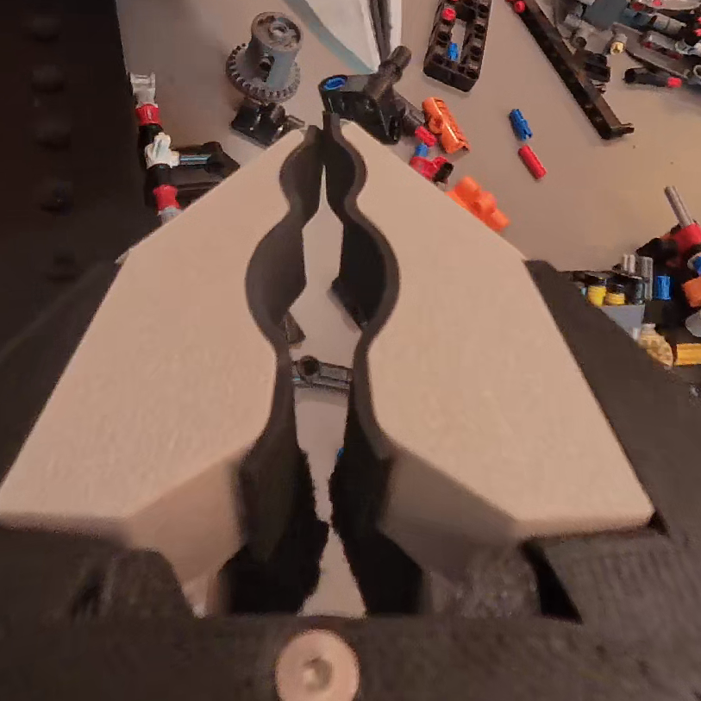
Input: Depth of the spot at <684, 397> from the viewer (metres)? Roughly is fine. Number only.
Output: 0.08
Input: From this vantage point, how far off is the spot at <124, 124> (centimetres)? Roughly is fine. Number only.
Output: 20
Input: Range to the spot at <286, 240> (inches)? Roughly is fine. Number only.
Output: 4
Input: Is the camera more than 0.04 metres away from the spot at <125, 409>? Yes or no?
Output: Yes
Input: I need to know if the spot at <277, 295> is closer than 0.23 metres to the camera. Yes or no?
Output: Yes
